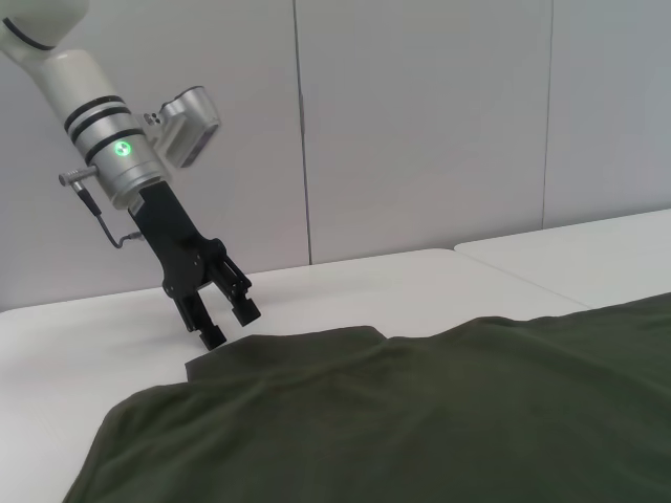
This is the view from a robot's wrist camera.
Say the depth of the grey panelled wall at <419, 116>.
About 0.866 m.
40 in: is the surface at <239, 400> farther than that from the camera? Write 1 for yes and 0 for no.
0
